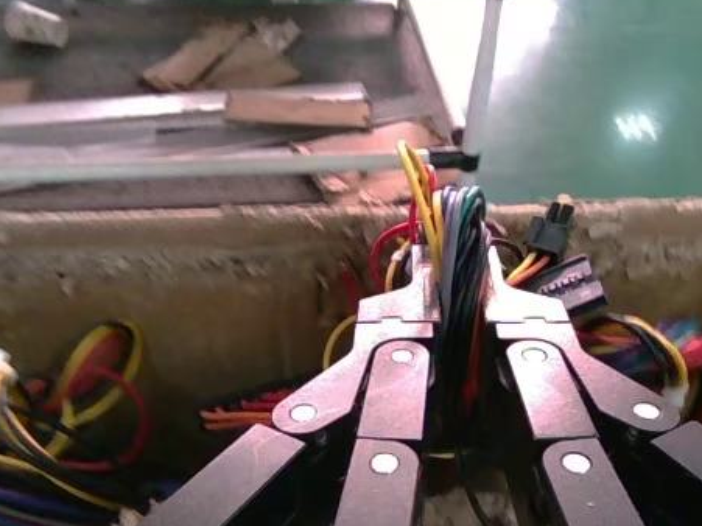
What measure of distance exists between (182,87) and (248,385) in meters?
1.120

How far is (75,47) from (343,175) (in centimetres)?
65.8

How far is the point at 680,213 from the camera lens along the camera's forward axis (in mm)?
212

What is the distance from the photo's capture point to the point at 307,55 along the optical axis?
1357mm

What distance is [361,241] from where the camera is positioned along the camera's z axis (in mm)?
209

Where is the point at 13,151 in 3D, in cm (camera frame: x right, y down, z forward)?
(-52.4, -17.4, 110.6)

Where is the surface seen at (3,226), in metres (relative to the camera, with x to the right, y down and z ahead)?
(-0.098, -0.010, 0.201)

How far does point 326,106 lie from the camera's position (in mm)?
1209

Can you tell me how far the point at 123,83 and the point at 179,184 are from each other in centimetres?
33.9

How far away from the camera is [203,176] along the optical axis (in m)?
1.037

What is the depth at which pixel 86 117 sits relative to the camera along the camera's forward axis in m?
1.186

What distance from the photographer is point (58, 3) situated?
1486 mm

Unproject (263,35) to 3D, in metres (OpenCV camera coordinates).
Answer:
(-0.173, -0.462, 1.394)

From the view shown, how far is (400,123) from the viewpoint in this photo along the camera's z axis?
119.8 centimetres

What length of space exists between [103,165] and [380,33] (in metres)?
0.681

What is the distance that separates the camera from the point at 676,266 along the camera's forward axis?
0.219 meters
